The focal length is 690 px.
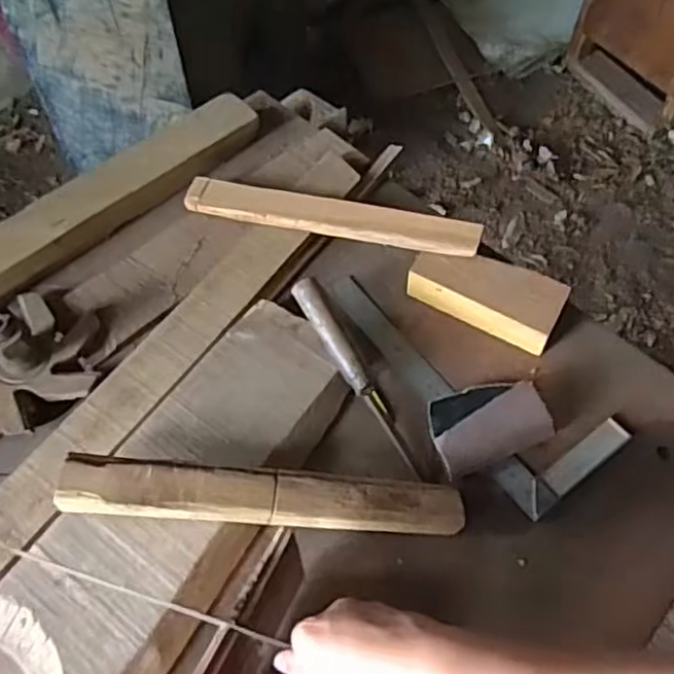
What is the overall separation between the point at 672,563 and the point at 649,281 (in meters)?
1.24

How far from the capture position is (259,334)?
0.65 metres

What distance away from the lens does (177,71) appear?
129.7cm

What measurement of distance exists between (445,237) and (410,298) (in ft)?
0.24

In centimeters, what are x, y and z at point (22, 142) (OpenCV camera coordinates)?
(-89.3, -55.8, 196.3)

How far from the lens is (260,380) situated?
62.9 centimetres

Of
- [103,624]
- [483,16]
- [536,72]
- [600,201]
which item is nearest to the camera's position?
[103,624]

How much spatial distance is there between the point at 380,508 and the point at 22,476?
0.30m

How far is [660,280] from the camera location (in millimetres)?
1664

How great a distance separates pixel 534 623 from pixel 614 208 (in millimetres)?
1480

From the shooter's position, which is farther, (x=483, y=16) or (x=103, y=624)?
(x=483, y=16)

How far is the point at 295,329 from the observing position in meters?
0.66

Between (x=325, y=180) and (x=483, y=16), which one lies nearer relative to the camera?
(x=325, y=180)

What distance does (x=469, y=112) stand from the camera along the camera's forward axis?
1969 millimetres

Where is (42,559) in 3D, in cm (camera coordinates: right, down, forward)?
(-22.4, 16.8, 54.9)

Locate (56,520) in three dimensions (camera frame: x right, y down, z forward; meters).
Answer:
(-0.222, 0.144, 0.568)

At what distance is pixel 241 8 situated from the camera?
4.415 feet

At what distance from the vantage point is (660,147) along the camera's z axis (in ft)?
6.20

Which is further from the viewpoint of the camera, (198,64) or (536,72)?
(536,72)

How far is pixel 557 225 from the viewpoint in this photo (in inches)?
69.65

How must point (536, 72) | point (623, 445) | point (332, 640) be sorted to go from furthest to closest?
point (536, 72) > point (623, 445) > point (332, 640)

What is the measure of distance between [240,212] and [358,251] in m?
0.13

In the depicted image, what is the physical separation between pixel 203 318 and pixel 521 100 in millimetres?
1657
